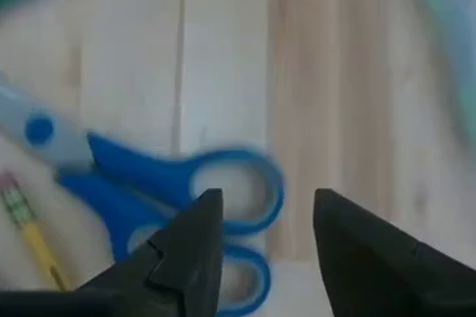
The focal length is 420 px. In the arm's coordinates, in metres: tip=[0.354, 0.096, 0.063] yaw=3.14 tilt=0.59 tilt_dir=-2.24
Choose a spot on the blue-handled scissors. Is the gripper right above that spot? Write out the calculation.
Blue-handled scissors: at (155, 174)
Where the gripper would land: (183, 193)
Gap right in the picture ≈ -0.015 m
Gap up in the picture ≈ 0.008 m
Picture right, in the arm's axes = (cos(yaw), sin(yaw)) = (cos(3.14), sin(3.14)) = (-1.000, 0.002)
Picture up, in the arm's axes = (-sin(yaw), cos(yaw)) = (-0.002, -1.000)
Move = gap right × picture right + gap up × picture up = -0.015 × (-1.000, 0.002) + 0.008 × (-0.002, -1.000) = (0.015, -0.008) m
Target = tip + move = (0.354, 0.096) + (0.015, -0.008) = (0.369, 0.088) m
Distance to move = √(0.015² + (-0.008)²) = 0.017 m
Lined up (within 0.02 m)? 0.017 < 0.02, so yes
